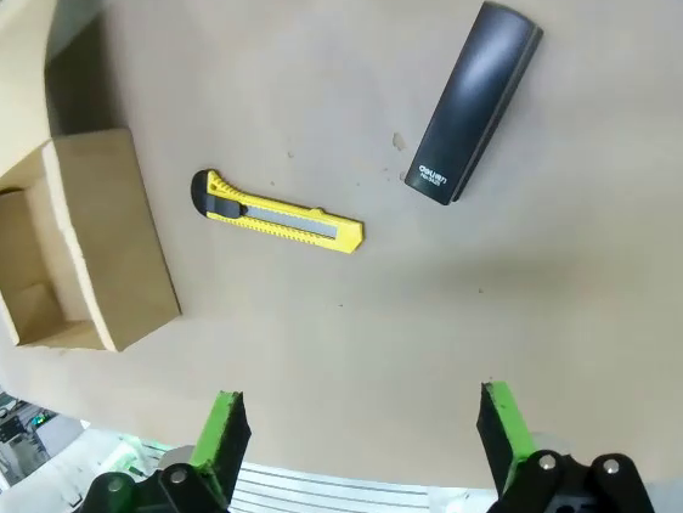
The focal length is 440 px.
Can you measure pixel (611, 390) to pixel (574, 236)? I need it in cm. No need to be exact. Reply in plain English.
The Euclidean distance from pixel (611, 390) to pixel (574, 236) measures 12 cm.

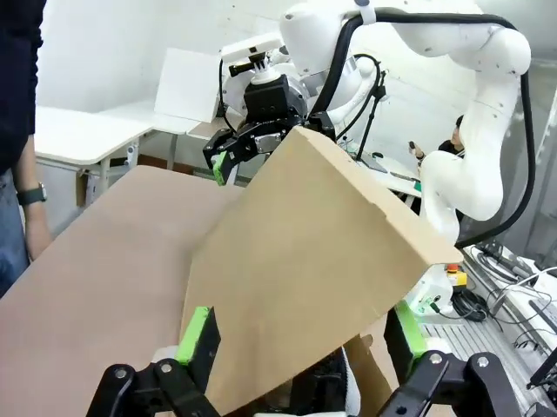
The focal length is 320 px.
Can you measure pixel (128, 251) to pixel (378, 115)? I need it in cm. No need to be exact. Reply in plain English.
The Euclidean distance from pixel (128, 251) to pixel (378, 115) measures 322 cm.

